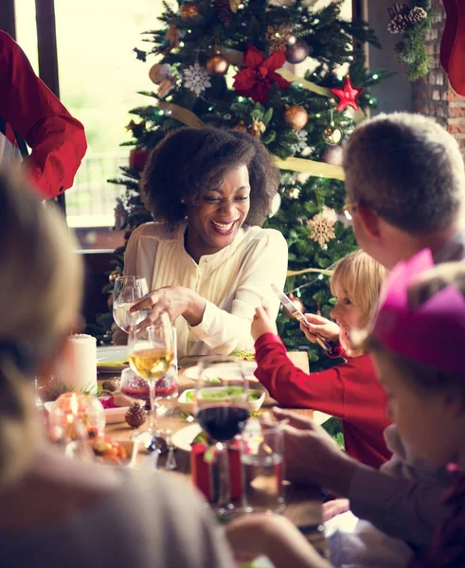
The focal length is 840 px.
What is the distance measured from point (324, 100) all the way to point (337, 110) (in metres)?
0.08

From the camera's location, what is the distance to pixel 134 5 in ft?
17.2

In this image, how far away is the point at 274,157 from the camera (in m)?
3.99

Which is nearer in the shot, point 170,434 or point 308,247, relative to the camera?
point 170,434

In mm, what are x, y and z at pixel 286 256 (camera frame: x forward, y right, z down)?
(3023, 195, -101)

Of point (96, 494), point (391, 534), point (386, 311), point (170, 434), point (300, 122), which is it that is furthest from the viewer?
point (300, 122)

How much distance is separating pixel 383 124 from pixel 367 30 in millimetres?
2569

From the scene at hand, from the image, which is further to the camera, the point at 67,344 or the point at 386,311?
the point at 67,344

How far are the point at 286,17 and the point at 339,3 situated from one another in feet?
0.92

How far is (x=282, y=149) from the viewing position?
3973 mm

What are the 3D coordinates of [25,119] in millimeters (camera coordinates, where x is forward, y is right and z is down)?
(3244, -806, -638)

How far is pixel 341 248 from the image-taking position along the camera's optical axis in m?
4.14

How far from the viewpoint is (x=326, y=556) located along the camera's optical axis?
3.95 ft

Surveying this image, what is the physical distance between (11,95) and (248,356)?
1555mm

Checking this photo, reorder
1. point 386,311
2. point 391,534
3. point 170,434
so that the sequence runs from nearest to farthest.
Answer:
1. point 386,311
2. point 391,534
3. point 170,434

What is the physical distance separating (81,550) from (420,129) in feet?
3.88

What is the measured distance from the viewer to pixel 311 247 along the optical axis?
4066mm

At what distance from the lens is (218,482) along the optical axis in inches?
52.1

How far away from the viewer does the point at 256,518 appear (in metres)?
1.13

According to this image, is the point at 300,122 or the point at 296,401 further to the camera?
the point at 300,122

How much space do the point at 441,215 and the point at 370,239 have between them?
16 centimetres

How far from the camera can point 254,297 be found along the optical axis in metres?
2.78

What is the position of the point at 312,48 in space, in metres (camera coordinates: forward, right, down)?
(4.04, 0.38, -1.14)
